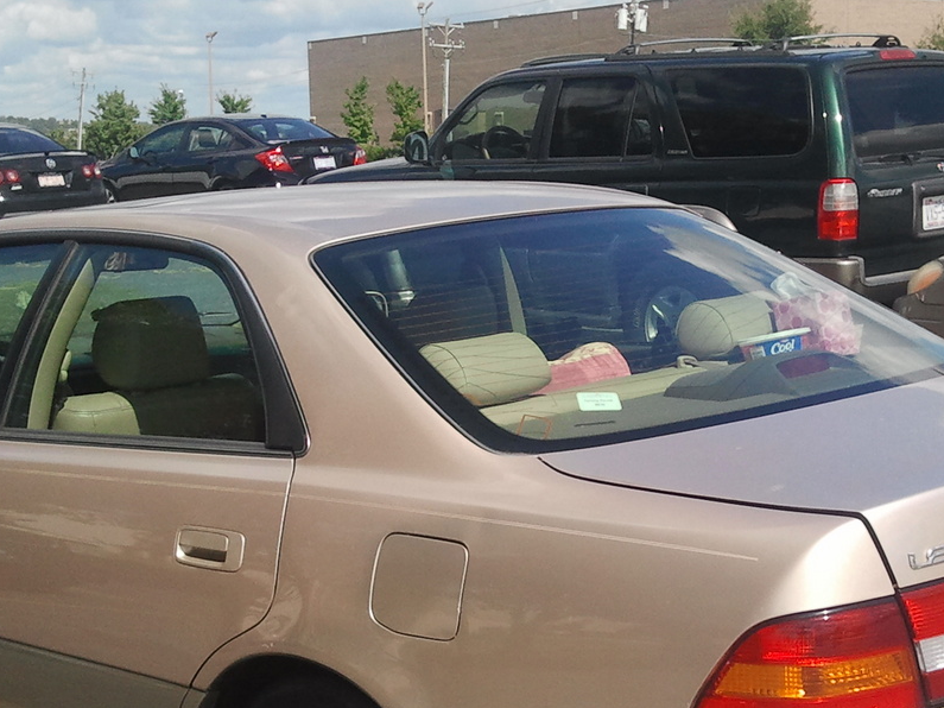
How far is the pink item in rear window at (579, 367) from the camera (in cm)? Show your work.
Endpoints: (540, 389), (629, 366)
Physical size ≈ 18.4 cm
Size in pixels = √((629 − 540)² + (389 − 366)²) = 92 px
Focal length ≈ 1820 px
Distance from the camera = focal length × physical size / size in pixels = 1820 × 18.4 / 92 = 364.0 cm
